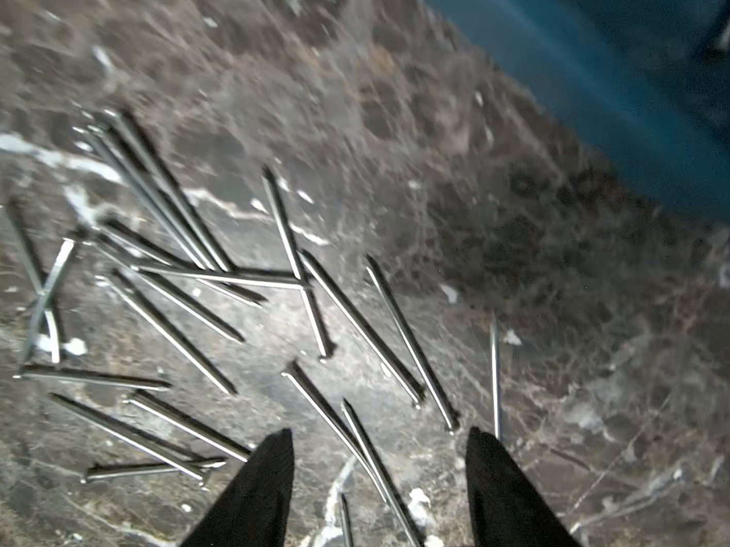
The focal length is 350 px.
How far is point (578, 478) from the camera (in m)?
0.14
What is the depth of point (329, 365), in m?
0.14
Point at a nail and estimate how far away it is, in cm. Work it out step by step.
Location: (381, 285)
Edges: (367, 255), (455, 430)
Span in pixels = √((455 - 367)² + (430 - 255)²) = 196 px
Physical span ≈ 7.5 cm
Distance = focal length × physical span / span in pixels = 350 × 7.5 / 196 = 13.4 cm
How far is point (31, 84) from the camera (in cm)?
13.8
